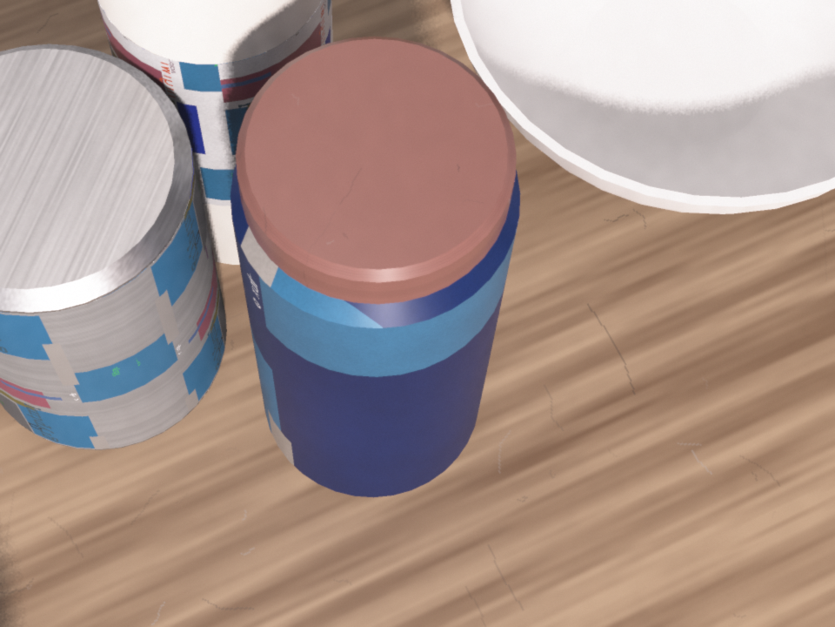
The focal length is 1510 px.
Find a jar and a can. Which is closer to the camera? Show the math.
Jar: at (374, 257), depth ≈ 31.0 cm
Can: at (100, 252), depth ≈ 35.5 cm
Comparison: 31.0 < 35.5
Closer to the camera: jar
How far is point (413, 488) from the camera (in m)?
0.442
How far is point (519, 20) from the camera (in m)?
0.499
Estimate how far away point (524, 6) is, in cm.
50.2
